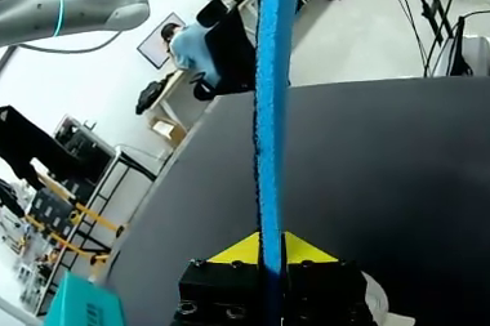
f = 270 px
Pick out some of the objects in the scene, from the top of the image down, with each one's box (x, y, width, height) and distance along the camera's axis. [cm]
black office chair: [193, 8, 62, 93], 207.0 cm
wooden desk: [146, 70, 41, 56], 242.6 cm
cardboard box: [150, 116, 37, 32], 226.1 cm

